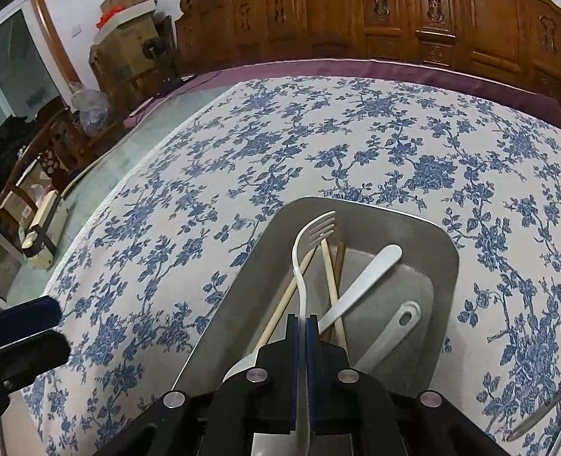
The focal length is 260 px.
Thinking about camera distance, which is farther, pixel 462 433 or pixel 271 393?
pixel 271 393

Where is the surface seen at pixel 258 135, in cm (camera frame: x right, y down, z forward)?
(-3.4, -13.9, 37.8)

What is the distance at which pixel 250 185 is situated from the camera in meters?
0.30

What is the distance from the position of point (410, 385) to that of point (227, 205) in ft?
0.81

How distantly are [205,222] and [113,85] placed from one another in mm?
1752

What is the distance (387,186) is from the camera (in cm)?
24.7

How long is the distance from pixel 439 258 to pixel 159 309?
0.24m

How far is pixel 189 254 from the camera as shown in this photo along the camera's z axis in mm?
258

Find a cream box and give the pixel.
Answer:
(44, 231)

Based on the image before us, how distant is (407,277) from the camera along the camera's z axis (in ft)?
0.59

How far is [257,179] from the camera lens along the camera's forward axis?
1.008ft

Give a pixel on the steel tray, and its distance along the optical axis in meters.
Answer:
(239, 294), 0.162 meters

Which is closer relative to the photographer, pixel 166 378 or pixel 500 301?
pixel 500 301

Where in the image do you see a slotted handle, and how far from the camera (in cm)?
(393, 334), 15.0 cm

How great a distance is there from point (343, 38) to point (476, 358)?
123.0 centimetres

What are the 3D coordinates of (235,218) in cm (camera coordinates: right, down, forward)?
(-4.6, -1.1, 27.2)

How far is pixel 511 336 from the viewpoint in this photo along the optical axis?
0.409ft

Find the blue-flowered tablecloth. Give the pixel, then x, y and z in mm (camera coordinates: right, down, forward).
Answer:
[260, 149], at (-29, -106, 349)

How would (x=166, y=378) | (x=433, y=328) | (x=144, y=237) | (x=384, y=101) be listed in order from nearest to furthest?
(x=433, y=328) → (x=166, y=378) → (x=144, y=237) → (x=384, y=101)

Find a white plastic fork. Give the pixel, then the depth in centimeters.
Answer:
[302,299], 13.2 centimeters

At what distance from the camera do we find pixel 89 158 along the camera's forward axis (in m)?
1.25

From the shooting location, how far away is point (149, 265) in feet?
0.87
